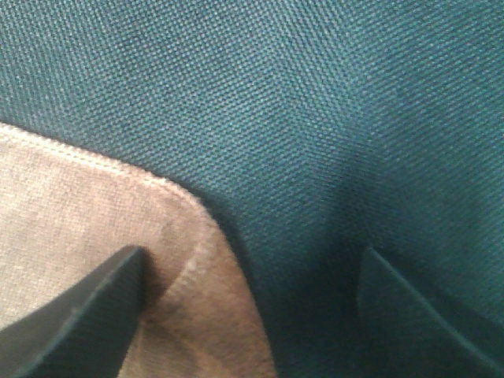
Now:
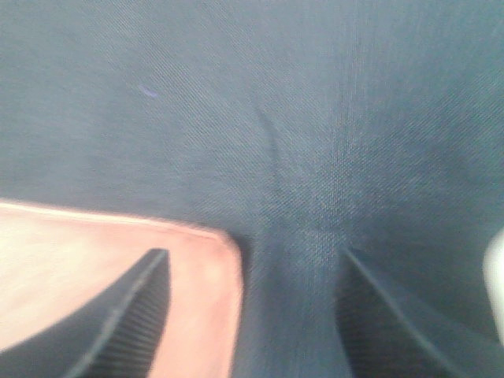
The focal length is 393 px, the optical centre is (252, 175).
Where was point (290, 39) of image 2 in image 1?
out of view
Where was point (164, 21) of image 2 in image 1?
out of view
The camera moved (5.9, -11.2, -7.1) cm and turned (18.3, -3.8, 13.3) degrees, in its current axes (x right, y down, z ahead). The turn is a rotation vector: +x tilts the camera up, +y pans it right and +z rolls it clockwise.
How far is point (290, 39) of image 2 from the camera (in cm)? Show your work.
Match in image 1: out of view, so can't triangulate
Depth by eye ~ 25.4 cm
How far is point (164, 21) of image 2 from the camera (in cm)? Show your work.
Match in image 1: out of view, so can't triangulate
Depth by eye ~ 26.5 cm
